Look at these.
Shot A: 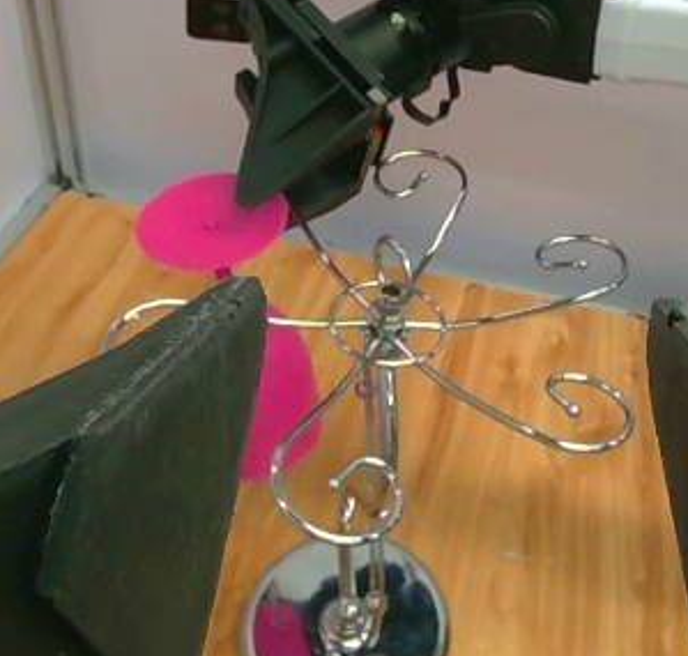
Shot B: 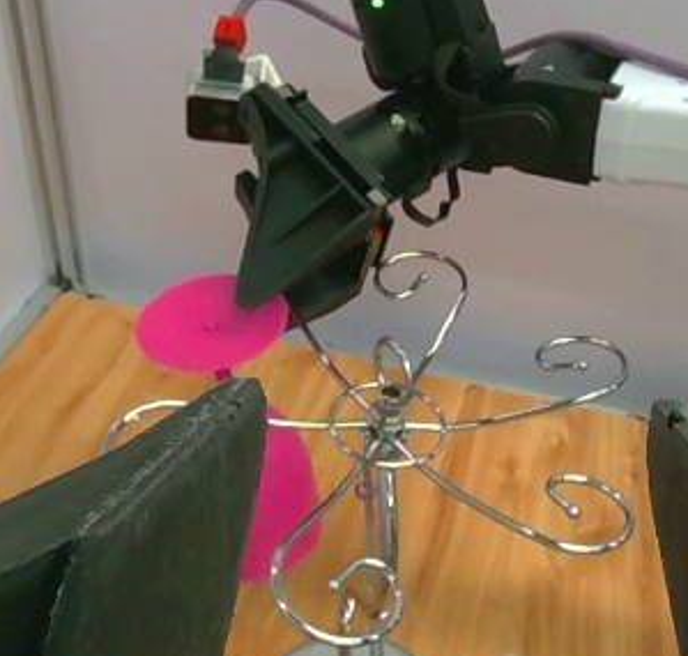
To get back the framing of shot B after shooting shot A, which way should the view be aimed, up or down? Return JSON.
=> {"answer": "up"}
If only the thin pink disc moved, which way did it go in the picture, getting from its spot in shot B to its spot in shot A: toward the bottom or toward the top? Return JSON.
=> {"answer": "toward the top"}
